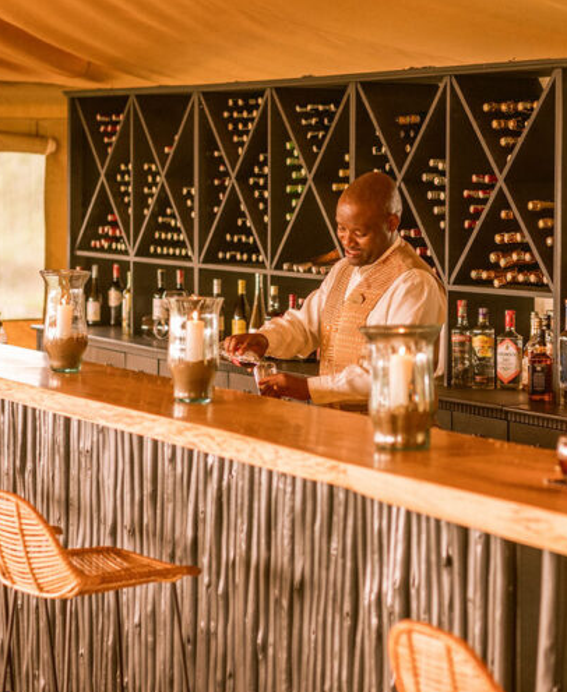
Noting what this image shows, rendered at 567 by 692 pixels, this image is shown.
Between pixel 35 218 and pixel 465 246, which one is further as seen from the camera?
pixel 35 218

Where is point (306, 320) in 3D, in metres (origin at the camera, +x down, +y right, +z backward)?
(-0.09, 0.08, -6.15)

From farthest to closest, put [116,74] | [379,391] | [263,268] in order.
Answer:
1. [116,74]
2. [263,268]
3. [379,391]

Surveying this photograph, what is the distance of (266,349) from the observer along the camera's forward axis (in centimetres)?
539

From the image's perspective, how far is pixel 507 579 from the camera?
3418mm

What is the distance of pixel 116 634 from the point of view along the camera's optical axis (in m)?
4.47

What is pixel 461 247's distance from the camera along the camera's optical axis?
639 centimetres

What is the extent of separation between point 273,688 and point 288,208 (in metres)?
3.69

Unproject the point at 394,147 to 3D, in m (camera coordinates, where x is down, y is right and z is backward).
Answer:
(-0.79, 0.44, -6.75)

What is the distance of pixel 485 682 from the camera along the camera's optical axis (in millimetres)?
2763

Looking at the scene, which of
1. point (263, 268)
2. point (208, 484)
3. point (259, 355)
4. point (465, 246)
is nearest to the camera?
point (208, 484)

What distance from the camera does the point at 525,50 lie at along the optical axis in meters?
7.03

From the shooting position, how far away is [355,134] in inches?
271

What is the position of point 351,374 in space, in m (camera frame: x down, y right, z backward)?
(0.09, 0.22, -5.43)

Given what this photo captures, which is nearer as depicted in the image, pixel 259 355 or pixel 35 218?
pixel 259 355

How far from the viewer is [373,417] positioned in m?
3.54

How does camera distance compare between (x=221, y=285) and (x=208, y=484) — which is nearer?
(x=208, y=484)

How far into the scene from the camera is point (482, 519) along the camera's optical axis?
9.70ft

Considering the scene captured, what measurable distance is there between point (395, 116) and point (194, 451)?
2717 millimetres

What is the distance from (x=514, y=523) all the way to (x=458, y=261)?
3.53 meters

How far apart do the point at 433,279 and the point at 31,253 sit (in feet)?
18.6

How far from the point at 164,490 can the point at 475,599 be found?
1.35 m

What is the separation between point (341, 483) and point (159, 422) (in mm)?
763
